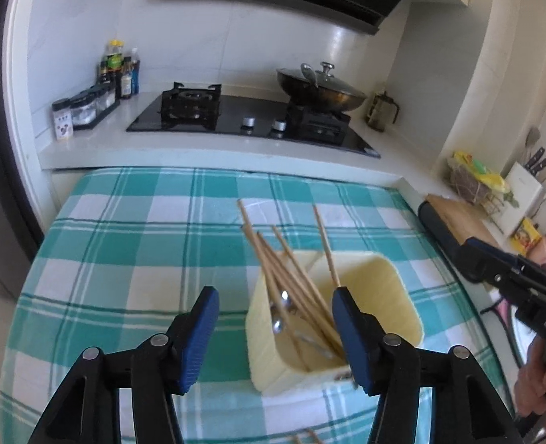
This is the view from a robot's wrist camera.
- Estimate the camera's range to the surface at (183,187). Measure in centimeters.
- 48.6 centimetres.
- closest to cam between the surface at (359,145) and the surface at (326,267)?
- The surface at (326,267).
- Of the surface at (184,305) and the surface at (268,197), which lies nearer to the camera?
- The surface at (184,305).
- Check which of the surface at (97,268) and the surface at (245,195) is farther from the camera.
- The surface at (245,195).
